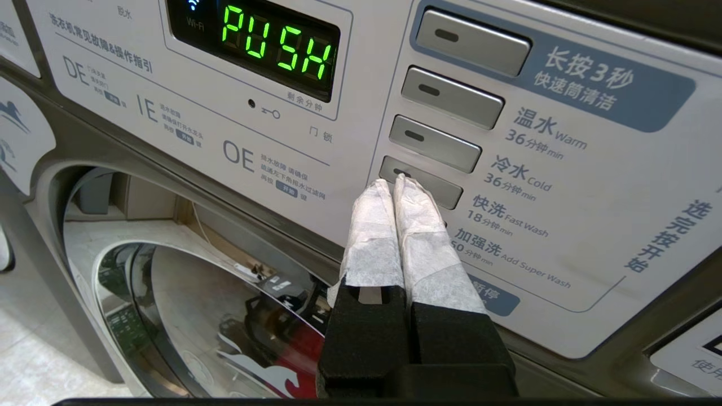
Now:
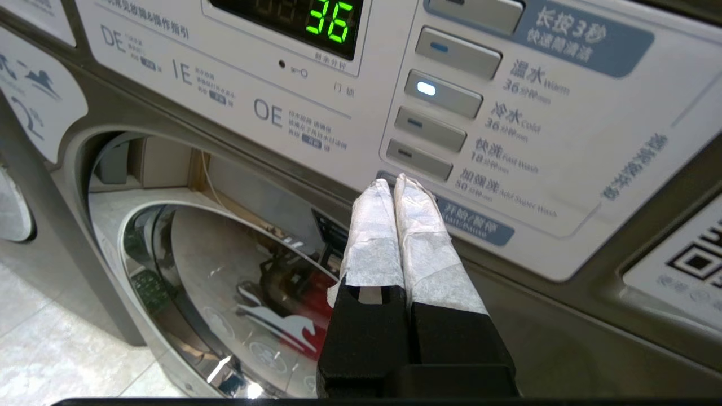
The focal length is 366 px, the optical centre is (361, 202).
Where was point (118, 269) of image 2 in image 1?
[93, 307]
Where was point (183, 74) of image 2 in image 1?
[147, 111]
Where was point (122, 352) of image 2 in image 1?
[101, 389]
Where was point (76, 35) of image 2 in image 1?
[40, 66]
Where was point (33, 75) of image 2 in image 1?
[2, 106]
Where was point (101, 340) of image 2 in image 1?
[80, 376]
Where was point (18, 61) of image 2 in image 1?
out of view
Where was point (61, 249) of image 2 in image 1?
[40, 280]
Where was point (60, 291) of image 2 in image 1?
[39, 323]
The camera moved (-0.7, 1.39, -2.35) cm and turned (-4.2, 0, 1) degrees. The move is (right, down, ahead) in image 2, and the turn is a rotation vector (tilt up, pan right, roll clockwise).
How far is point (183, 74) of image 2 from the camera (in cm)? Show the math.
Match in image 1: (147, 111)
Lens distortion: small
With the camera's turn undone = (147, 111) rotated by (4.2, 0, -1) degrees = (141, 86)
Parallax in x = 141 - 183 = -42 px
Pixels from centre = 141 - 361 = -220 px
Depth = (focal length * move right - pixels from centre * move ahead) / parallax = (366 * (-0.7) - (-220) * (-2.35)) / (-42) = (-256.2 - 517) / (-42) = -773.2 / (-42) = 18.4 cm
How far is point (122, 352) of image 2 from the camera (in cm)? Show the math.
Match in image 1: (101, 389)
Lens distortion: small
With the camera's turn undone = (101, 389) rotated by (4.2, 0, -1) degrees = (113, 361)
Parallax in x = 113 - 122 = -9 px, too small to triangulate
Estimated depth ~ 91.5 cm
